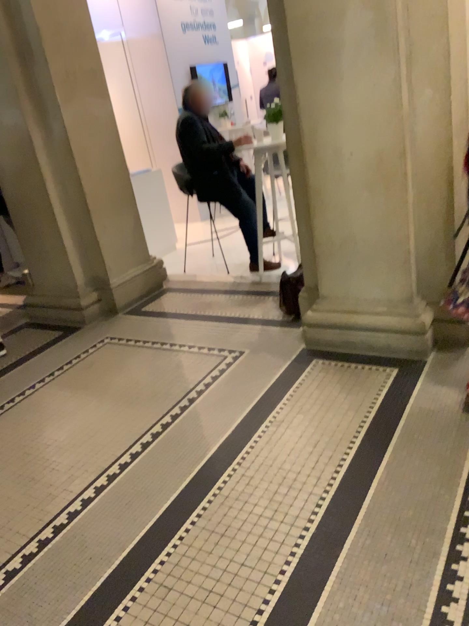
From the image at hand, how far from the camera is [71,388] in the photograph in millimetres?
3240

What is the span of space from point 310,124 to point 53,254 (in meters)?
2.43

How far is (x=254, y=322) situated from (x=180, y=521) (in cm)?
183

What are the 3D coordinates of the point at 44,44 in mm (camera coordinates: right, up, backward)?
(-1338, 1865, -3652)

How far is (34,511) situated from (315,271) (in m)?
1.91

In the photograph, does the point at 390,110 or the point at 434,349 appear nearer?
the point at 390,110

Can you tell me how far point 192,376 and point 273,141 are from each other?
79.0 inches

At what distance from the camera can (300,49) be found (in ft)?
8.75

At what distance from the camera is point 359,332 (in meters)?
2.98

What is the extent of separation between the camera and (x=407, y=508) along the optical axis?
6.19 feet

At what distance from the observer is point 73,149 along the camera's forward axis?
13.0 ft

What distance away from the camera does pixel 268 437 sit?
242 centimetres

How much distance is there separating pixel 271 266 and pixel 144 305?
1.13m

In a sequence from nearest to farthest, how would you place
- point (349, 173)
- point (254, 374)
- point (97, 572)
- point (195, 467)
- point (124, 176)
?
point (97, 572), point (195, 467), point (349, 173), point (254, 374), point (124, 176)

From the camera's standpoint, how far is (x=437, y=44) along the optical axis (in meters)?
2.53

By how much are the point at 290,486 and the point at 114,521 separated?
720mm

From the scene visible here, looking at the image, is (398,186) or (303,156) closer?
(398,186)

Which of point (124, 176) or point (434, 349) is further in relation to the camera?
point (124, 176)

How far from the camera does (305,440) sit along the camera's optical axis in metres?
2.36

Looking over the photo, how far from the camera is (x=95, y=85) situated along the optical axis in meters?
4.01

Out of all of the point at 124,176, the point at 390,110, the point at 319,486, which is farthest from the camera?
the point at 124,176

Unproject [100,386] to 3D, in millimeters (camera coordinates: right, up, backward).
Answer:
(-826, -459, -3191)

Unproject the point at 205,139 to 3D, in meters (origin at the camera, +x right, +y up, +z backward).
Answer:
(-0.25, 1.42, -4.32)
